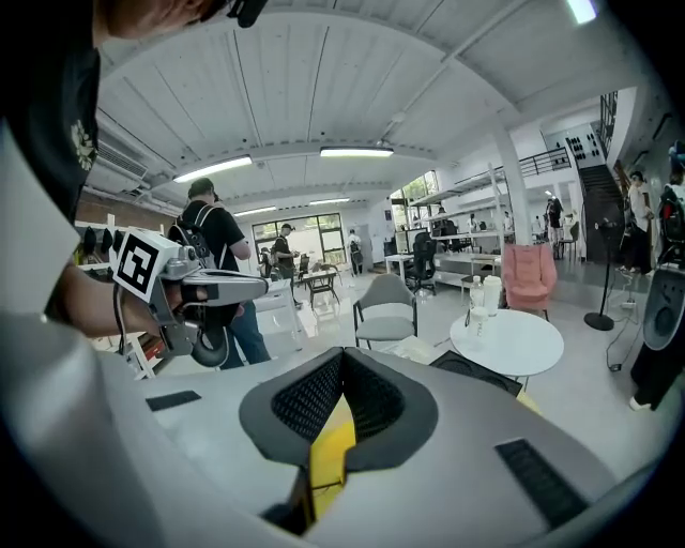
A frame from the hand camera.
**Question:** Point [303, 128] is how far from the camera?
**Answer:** 187.0 cm

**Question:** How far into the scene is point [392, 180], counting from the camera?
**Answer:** 435.0 cm

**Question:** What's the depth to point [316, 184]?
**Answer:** 402.4 cm

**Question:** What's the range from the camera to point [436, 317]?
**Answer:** 201.0 cm

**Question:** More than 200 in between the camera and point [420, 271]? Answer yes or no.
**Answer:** no

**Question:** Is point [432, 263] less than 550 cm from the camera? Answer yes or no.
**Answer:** yes

